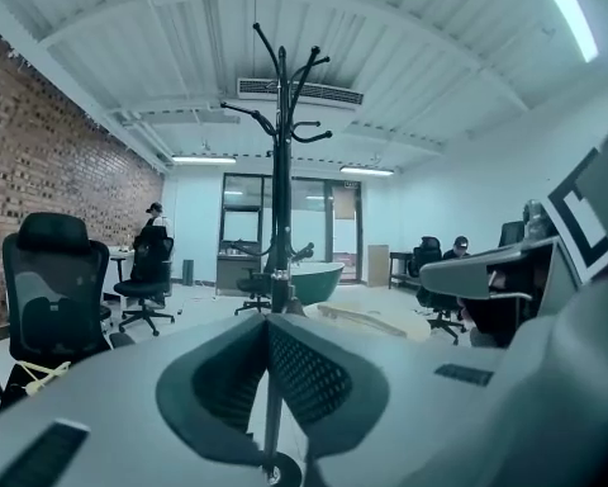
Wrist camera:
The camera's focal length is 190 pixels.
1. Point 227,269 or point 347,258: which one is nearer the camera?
point 227,269
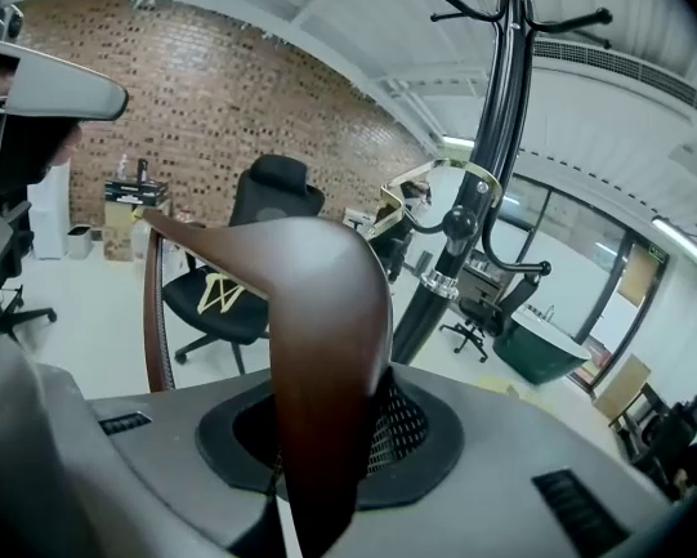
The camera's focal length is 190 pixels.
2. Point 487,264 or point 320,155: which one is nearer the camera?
point 320,155
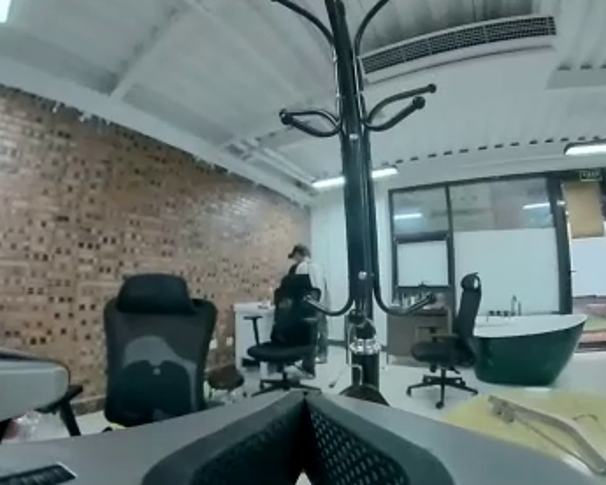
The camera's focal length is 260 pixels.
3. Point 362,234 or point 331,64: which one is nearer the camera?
point 362,234
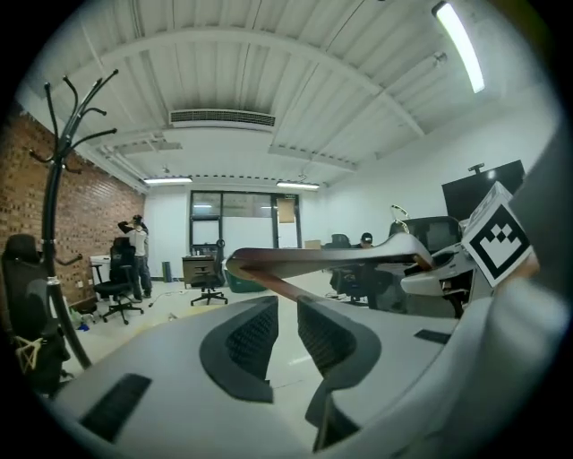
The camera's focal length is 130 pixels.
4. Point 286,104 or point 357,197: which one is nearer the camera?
point 286,104
